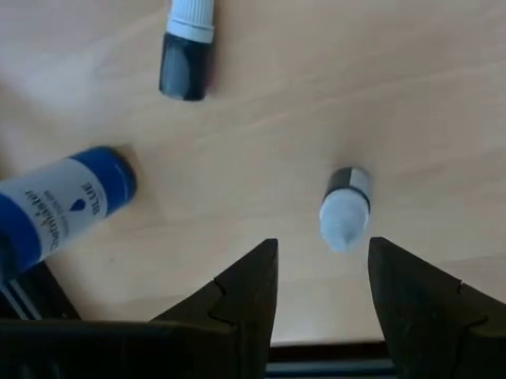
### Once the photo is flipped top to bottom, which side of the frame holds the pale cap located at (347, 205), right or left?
right

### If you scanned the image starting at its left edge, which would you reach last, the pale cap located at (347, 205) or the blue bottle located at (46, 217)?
the pale cap

